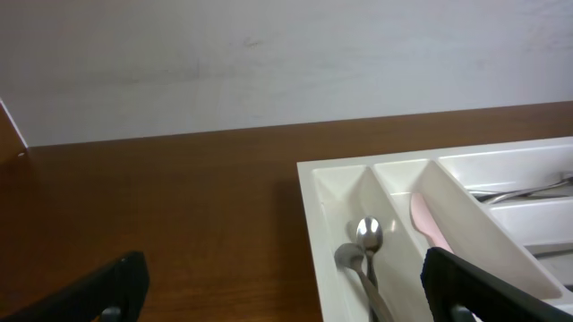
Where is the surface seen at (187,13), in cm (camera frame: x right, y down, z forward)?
(-17.9, -26.5, 51.6)

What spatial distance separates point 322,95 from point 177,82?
0.291 meters

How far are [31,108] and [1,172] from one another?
0.443ft

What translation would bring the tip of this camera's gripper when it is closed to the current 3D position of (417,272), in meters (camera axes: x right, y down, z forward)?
(0.111, 0.061, 0.151)

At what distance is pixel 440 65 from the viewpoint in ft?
1.905

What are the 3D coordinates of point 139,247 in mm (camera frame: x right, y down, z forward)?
(-177, 102, 344)

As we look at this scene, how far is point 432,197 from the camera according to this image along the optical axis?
359mm

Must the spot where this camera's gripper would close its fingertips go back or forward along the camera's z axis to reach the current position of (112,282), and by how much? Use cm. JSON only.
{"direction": "back", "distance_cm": 1.9}

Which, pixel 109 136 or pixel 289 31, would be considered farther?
pixel 109 136

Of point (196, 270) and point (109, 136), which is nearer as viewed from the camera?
point (196, 270)

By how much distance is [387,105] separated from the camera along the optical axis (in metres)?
0.616

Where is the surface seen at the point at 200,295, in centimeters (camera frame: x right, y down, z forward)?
(-8.5, 13.1, 28.2)

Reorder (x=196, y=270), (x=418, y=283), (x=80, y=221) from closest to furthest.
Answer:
(x=418, y=283)
(x=196, y=270)
(x=80, y=221)

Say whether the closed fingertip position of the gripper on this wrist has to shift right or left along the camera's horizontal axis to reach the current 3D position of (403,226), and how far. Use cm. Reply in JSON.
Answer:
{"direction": "right", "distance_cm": 11.3}

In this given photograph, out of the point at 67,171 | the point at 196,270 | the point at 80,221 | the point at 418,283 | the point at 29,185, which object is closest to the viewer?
the point at 418,283

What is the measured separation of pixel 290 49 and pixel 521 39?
0.454 metres

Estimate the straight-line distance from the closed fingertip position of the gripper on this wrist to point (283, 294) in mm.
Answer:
205

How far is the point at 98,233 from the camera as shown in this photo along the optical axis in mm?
369

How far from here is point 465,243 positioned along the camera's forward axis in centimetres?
29.6

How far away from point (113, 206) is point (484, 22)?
0.720 meters

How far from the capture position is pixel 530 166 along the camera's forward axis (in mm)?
382

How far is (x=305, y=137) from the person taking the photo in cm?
56.8

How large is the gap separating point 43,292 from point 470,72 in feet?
2.498

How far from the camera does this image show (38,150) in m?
0.604

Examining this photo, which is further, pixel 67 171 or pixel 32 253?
pixel 67 171

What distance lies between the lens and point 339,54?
0.561m

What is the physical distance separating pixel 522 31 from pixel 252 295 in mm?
680
